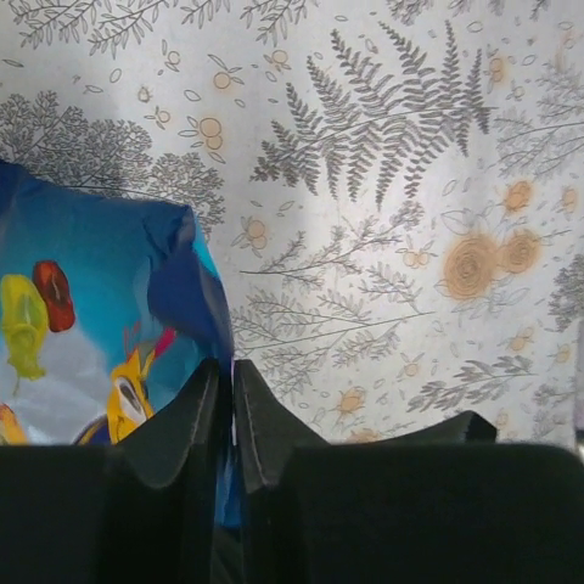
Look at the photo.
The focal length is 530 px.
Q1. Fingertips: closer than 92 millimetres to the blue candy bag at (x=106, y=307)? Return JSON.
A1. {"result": true}

